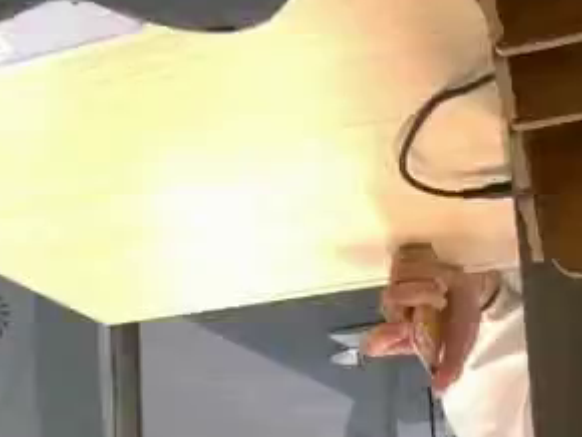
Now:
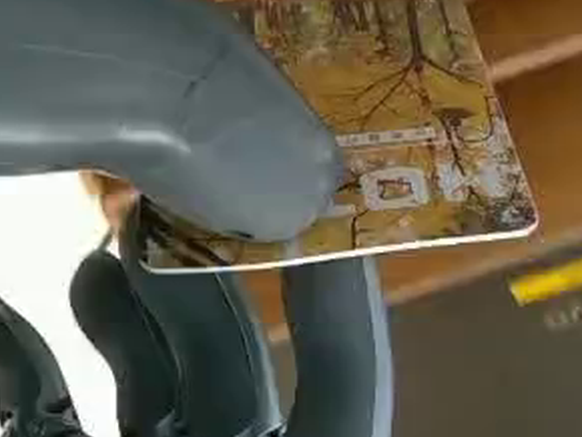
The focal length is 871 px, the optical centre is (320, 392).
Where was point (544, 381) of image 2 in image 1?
out of view
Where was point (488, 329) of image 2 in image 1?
out of view
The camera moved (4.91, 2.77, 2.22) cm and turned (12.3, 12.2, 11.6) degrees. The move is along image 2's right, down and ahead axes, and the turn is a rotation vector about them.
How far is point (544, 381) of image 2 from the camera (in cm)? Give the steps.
Match in image 1: out of view, so can't triangulate
Depth ≈ 36.3 cm
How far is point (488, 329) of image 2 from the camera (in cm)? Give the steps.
Match in image 1: out of view, so can't triangulate
Depth ≈ 38.9 cm
